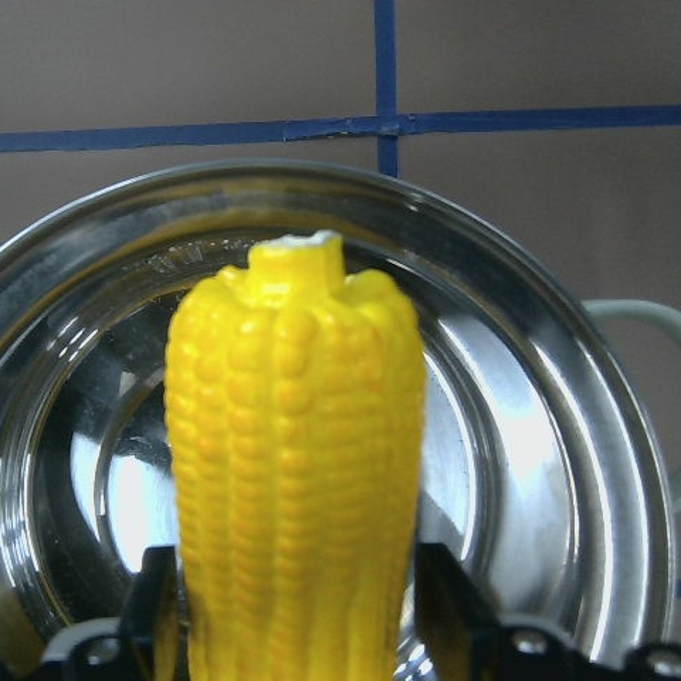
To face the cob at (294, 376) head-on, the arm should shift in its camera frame up.
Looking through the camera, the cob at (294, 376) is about 0.132 meters away.
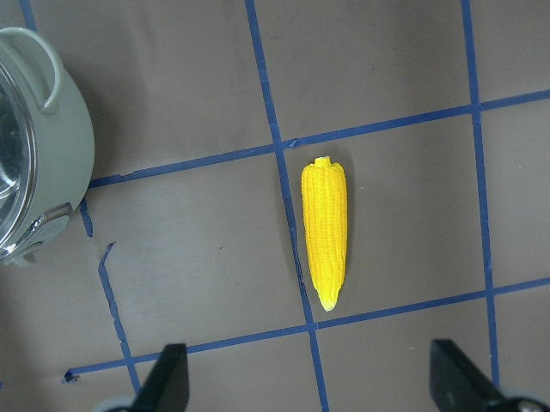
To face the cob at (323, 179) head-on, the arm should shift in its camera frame up.
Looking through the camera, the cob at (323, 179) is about 0.441 meters away.
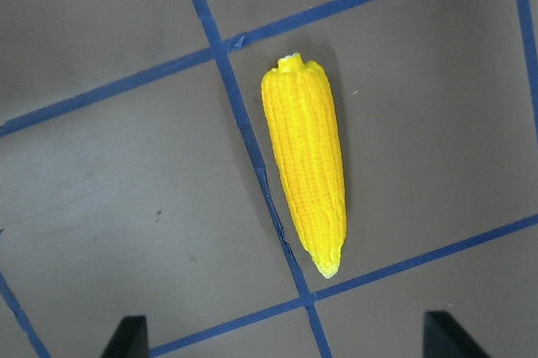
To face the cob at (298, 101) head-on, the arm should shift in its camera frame up.
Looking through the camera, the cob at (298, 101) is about 0.319 meters away.
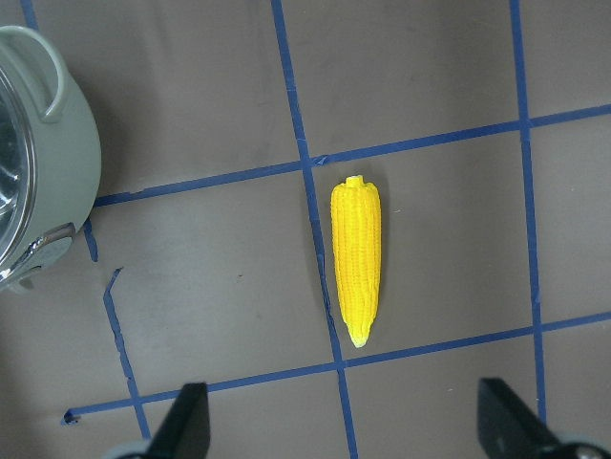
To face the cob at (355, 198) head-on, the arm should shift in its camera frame up.
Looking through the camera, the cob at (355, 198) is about 0.442 meters away.
